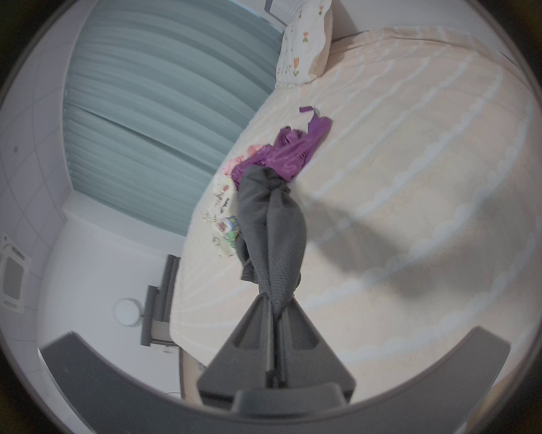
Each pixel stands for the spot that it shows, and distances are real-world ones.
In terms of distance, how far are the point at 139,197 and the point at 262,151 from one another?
2528 mm

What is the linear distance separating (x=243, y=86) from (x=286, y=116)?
1041 millimetres

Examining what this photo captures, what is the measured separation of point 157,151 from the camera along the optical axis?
54.19 inches

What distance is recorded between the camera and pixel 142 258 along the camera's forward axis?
217.1 centimetres

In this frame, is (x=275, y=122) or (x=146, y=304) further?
(x=146, y=304)

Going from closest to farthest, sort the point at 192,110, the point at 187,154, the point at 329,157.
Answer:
the point at 329,157 → the point at 192,110 → the point at 187,154

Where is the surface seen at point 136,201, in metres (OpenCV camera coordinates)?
(-2.217, -0.252, 1.887)

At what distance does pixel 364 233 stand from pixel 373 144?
140 mm

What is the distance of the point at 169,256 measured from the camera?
2.351 m

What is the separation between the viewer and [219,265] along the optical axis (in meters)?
0.476

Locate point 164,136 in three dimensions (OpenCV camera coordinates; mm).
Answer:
(-1161, -885, 1268)

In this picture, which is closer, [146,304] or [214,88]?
[214,88]

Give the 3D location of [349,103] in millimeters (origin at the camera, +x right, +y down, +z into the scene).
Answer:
(173, -246, 244)

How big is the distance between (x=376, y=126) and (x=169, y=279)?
3.038 metres

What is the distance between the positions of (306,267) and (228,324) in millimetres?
277

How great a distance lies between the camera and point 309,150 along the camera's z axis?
0.289 meters

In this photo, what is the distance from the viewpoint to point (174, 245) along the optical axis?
250.1 cm

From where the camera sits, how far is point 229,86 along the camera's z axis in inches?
40.42

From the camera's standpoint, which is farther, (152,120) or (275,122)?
(152,120)

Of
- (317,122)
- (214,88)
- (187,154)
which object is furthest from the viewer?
(187,154)

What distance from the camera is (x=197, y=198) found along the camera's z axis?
2.022m

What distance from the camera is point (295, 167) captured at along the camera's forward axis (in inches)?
11.73

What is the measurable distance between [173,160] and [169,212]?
1.048 meters
